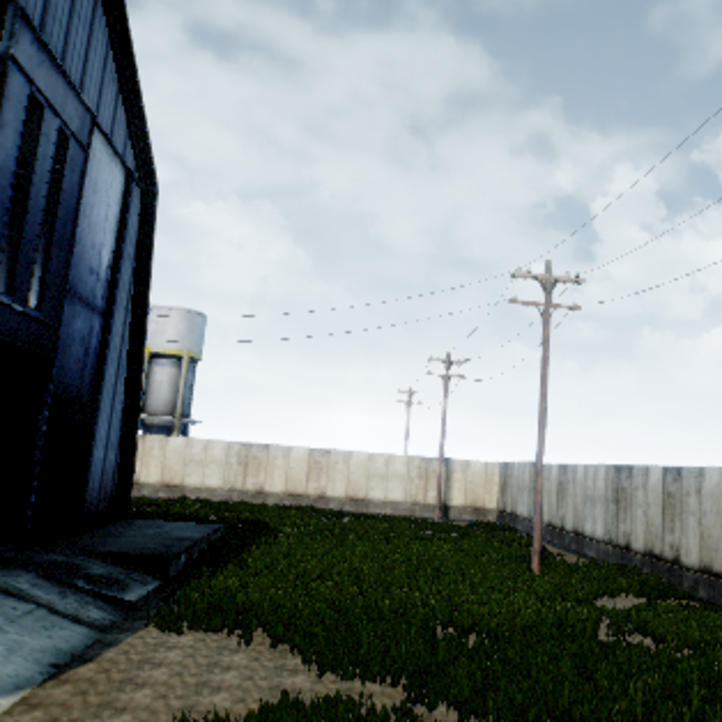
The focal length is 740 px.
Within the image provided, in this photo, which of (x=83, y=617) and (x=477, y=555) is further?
(x=477, y=555)

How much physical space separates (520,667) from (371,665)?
2.45 meters

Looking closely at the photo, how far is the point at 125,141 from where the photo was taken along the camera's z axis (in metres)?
22.0

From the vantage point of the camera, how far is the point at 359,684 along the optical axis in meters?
10.9

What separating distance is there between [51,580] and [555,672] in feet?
31.2

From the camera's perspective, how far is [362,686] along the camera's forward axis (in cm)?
1082

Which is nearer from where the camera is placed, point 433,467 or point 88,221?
point 88,221

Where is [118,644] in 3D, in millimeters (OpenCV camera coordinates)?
(-3821, 4516, 12276)

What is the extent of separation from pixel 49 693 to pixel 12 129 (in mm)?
10329

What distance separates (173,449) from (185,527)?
2178cm

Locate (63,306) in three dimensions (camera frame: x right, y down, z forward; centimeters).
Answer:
(-702, -133, 1811)

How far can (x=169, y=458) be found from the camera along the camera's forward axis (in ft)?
148

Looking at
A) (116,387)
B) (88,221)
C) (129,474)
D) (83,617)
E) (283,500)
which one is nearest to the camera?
(83,617)

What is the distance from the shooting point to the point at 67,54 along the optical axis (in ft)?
56.5

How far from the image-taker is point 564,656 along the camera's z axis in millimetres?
12390

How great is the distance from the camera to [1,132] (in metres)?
14.2

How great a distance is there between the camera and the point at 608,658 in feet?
40.2

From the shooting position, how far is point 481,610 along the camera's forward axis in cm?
1520

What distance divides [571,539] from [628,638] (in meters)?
16.4

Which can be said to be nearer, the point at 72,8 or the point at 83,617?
the point at 83,617

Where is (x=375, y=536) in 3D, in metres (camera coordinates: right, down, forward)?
(0.68, 6.63, 28.24)

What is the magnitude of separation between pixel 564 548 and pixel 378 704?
1004 inches

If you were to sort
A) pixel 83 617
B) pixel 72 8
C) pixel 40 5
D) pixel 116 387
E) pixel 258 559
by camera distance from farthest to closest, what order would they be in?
pixel 116 387 > pixel 258 559 > pixel 72 8 > pixel 40 5 > pixel 83 617
